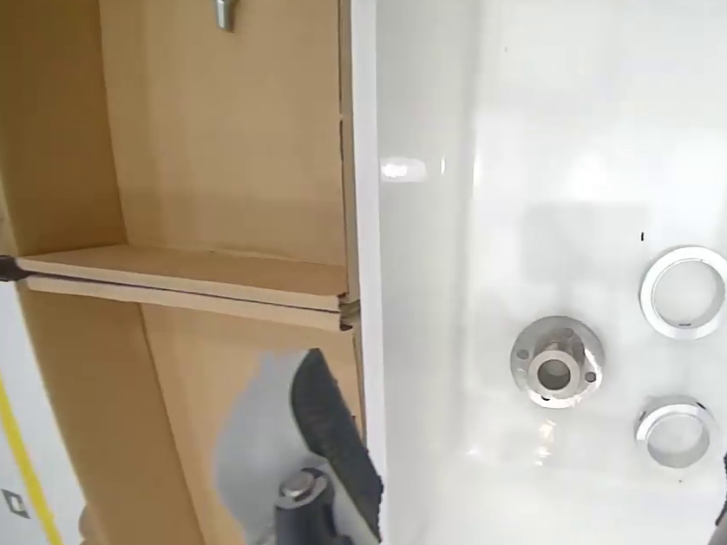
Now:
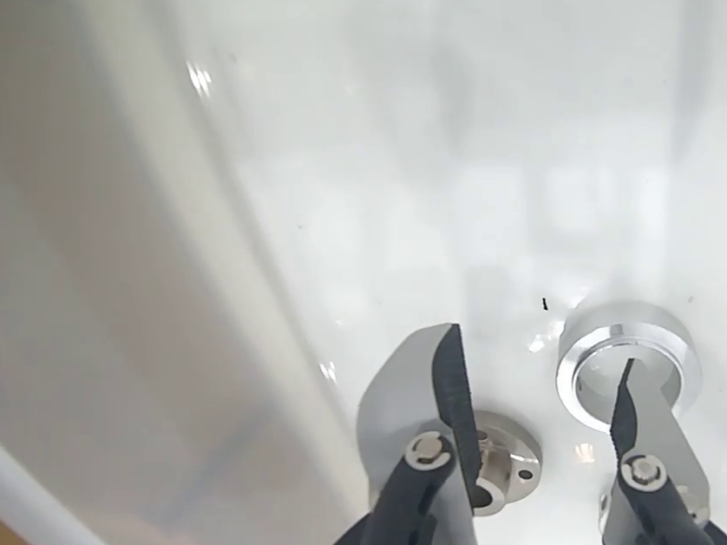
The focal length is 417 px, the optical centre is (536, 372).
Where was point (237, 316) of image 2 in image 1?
[418, 209]
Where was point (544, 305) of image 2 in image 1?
[642, 237]
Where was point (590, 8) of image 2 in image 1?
[709, 73]
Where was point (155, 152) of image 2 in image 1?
[424, 85]
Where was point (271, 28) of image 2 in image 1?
[536, 39]
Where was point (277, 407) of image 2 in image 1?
[410, 290]
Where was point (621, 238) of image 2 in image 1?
[699, 200]
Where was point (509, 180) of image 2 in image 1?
[643, 151]
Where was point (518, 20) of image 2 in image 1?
[671, 70]
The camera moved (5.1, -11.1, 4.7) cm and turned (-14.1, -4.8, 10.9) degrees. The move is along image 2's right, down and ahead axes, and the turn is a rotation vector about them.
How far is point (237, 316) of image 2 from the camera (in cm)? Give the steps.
Same point in image 1: (418, 209)
Lens distortion: too large to triangulate
Estimated depth ≈ 16.2 cm
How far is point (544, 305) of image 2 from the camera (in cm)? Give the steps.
Same point in image 1: (642, 237)
Lens distortion: small
Corrected for the turn = (642, 237) rotated by (14.1, 4.8, -10.9) degrees = (654, 81)
Parallax in y = 81 - 305 = -224 px
Pixels from centre = 81 - 372 = -291 px
Depth = (focal length · move down - pixels from centre · move ahead) / parallax = (417 · (-11.1) - (-291) · 4.7) / (-224) = (-4628.7 - (-1367.7)) / (-224) = -3261 / (-224) = 14.6 cm
